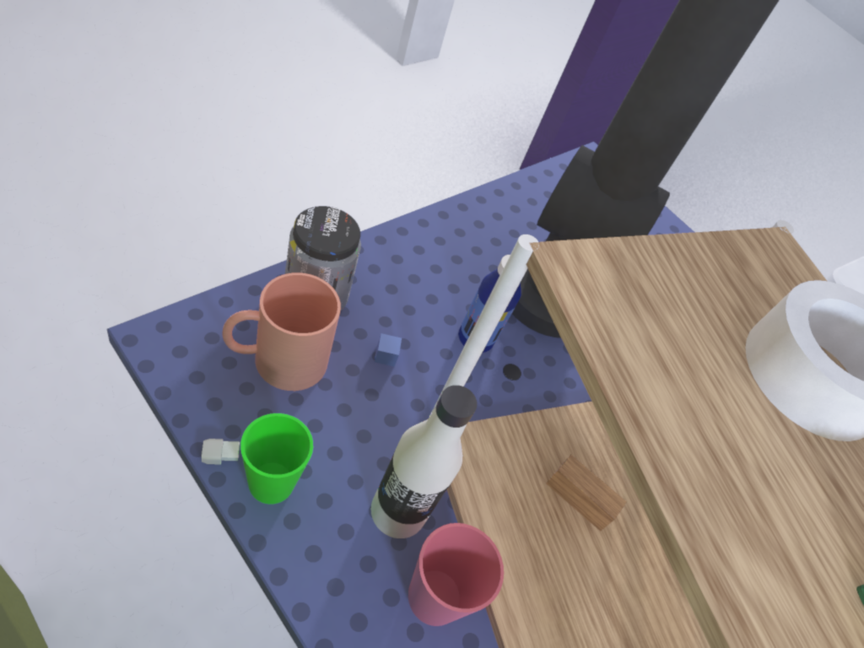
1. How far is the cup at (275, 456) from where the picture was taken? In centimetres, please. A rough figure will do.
71 centimeters, roughly.
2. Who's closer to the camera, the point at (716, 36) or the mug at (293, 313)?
Going with the point at (716, 36).
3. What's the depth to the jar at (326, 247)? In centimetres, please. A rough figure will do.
The depth is 76 centimeters.
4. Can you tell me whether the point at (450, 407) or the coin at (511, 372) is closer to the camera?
The point at (450, 407) is nearer the lens.
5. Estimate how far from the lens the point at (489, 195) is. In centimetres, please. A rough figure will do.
It's roughly 107 centimeters from the lens.
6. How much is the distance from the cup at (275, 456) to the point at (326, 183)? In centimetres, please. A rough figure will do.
It comes to 134 centimeters.
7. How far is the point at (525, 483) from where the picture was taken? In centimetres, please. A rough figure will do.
About 76 centimeters.
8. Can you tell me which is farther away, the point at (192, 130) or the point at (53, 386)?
That's the point at (192, 130).
